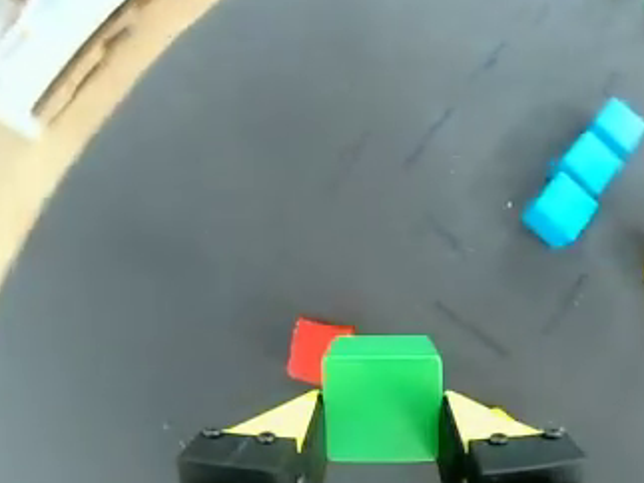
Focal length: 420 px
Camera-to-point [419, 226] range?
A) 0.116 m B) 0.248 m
B
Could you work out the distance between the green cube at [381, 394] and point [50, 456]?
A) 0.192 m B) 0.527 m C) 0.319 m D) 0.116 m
C
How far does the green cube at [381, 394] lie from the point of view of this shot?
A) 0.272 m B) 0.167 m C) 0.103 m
C
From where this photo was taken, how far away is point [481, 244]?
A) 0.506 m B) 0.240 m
B
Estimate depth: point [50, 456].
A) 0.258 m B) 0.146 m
A
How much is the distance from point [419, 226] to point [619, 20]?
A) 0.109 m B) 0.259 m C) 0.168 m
B
